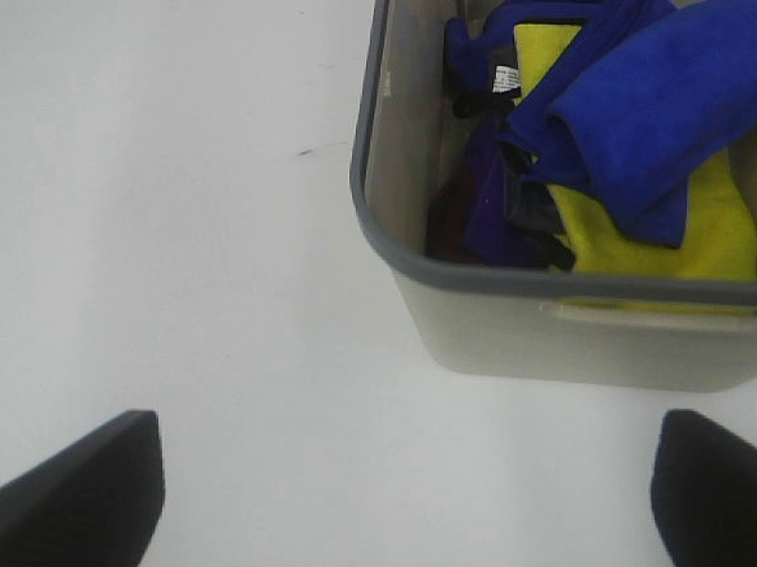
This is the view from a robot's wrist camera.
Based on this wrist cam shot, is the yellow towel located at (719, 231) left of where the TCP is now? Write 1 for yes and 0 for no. 0
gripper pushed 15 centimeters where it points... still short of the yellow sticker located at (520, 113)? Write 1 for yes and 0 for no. I can't spot any yellow sticker.
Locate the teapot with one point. This photo doesn't show any teapot.
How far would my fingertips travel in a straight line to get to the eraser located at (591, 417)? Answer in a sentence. I'd need a view that shows the eraser, and this one doesn't.
